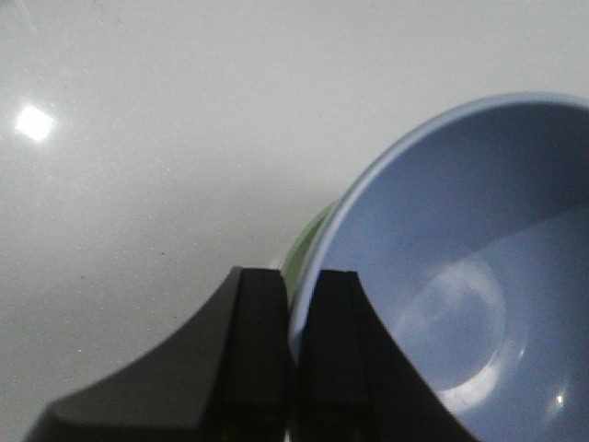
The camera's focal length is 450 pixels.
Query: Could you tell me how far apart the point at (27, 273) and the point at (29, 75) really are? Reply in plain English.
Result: approx 11.1 cm
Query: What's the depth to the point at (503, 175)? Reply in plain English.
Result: It's roughly 15.0 cm from the lens.
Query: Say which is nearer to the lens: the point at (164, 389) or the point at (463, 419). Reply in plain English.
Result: The point at (164, 389) is closer to the camera.
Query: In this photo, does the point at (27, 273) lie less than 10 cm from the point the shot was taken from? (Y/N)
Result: N.
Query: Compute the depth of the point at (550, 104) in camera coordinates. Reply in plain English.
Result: It's roughly 12.8 cm from the lens.
